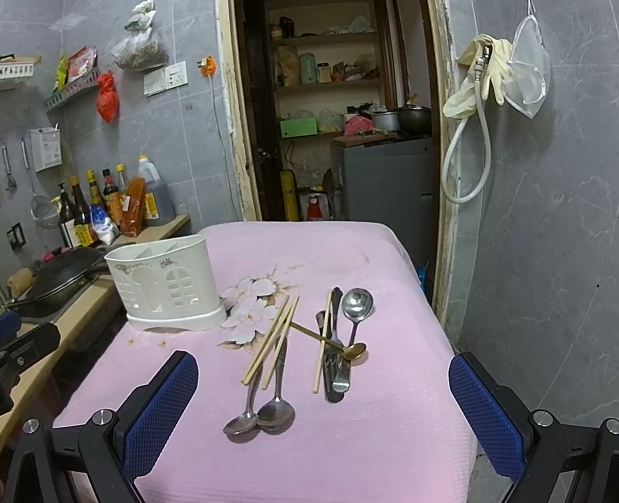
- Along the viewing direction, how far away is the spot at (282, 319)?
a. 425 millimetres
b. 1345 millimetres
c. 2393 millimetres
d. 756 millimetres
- a
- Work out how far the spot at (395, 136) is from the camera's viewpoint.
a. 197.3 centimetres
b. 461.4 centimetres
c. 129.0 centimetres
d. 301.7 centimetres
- c
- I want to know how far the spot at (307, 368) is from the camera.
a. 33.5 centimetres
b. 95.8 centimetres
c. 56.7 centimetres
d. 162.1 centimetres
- a
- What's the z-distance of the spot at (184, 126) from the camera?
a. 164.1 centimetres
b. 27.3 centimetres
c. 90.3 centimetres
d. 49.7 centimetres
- c
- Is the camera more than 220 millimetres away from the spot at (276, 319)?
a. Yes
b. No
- a
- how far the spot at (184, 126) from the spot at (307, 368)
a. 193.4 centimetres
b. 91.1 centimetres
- b
